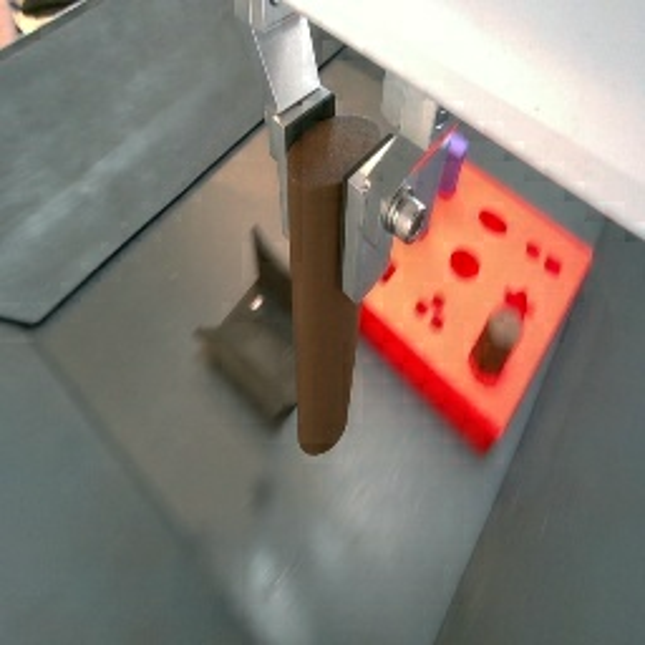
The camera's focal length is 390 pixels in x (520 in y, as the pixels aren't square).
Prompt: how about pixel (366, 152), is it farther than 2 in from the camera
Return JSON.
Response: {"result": true}

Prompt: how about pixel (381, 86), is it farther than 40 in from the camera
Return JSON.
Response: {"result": false}

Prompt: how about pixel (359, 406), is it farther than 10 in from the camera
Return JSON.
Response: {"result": true}

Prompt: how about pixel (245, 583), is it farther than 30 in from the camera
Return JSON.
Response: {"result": false}

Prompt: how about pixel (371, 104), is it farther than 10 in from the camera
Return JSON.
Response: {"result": true}

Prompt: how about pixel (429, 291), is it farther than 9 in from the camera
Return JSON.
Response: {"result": true}

